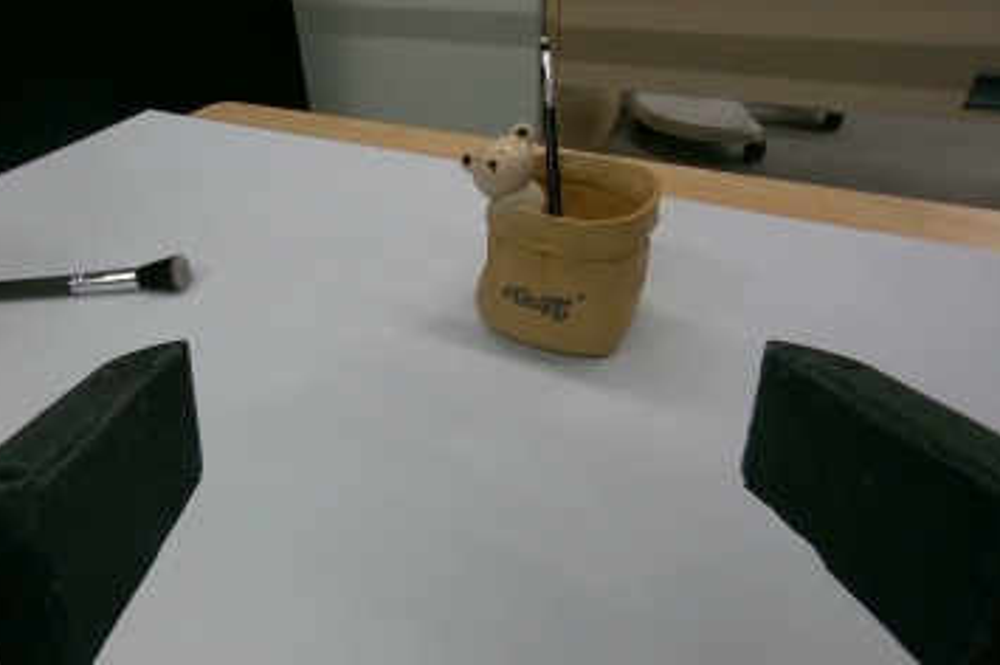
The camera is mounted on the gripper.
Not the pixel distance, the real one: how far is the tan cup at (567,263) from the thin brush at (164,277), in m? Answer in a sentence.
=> The tan cup at (567,263) and the thin brush at (164,277) are 0.246 m apart.
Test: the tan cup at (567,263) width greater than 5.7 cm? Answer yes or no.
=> yes
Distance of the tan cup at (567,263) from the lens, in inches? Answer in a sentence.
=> The distance from the camera to the tan cup at (567,263) is 10.5 in.
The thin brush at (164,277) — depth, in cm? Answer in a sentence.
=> Relative to the camera, the thin brush at (164,277) sits at a depth of 37.5 cm.
